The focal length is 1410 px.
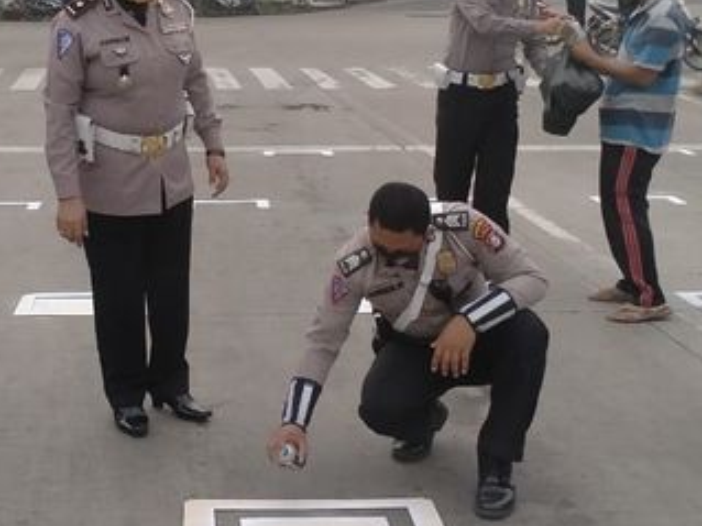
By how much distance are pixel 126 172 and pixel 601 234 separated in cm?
446

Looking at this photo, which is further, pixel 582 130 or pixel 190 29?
pixel 582 130

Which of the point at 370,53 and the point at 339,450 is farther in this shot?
the point at 370,53

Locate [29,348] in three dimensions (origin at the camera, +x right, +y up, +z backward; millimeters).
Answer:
(-1380, -371, -5993)

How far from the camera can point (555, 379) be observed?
5.75 m

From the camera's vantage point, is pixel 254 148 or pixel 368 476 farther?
pixel 254 148

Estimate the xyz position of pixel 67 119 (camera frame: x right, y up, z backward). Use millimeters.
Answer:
(-960, 483, -4701)

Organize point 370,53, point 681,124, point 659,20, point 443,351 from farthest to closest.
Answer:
point 370,53 → point 681,124 → point 659,20 → point 443,351

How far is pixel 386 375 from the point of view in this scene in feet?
14.9

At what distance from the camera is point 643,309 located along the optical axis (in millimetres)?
6613

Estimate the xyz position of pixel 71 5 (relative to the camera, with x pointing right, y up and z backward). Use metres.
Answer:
(-0.95, 0.87, -4.69)

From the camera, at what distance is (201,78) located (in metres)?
5.07

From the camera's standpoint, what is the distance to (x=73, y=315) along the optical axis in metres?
6.52

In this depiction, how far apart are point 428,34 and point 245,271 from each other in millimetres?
22328

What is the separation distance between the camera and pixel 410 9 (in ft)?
137

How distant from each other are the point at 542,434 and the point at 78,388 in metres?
1.79

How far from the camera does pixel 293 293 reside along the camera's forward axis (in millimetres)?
7064

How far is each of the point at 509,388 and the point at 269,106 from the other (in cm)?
1118

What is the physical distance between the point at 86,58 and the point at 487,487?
191 cm

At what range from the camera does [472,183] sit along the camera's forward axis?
22.6ft

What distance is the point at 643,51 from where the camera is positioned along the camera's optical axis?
6.50 meters

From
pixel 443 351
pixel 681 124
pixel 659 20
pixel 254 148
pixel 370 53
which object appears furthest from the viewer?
pixel 370 53

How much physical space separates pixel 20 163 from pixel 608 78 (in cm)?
587
